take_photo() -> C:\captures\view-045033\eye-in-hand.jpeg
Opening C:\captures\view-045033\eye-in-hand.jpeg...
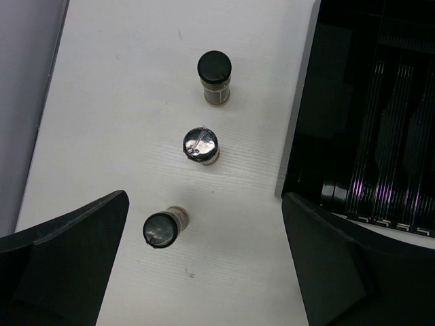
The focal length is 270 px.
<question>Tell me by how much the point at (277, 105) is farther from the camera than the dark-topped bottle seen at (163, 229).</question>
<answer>111 mm.</answer>
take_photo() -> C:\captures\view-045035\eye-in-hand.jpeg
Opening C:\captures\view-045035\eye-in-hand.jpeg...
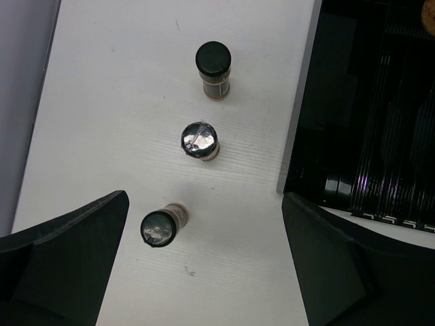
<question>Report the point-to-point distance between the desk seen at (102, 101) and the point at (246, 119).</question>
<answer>225 mm.</answer>
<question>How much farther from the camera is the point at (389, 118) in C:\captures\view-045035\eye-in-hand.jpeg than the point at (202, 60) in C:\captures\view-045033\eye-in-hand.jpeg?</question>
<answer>67 mm.</answer>
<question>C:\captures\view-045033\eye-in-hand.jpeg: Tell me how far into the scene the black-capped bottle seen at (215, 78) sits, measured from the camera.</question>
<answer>312 mm.</answer>
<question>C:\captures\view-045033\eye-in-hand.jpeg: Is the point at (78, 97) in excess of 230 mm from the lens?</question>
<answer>Yes.</answer>
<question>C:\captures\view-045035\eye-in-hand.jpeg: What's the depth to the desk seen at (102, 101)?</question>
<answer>411 mm.</answer>
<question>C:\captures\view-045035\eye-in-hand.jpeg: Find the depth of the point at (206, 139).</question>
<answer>294 mm.</answer>
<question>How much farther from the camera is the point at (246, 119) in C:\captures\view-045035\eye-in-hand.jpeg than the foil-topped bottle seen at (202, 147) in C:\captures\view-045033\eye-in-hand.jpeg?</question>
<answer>93 mm.</answer>
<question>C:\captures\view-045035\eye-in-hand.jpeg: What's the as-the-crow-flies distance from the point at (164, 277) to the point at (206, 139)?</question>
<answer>230 mm.</answer>
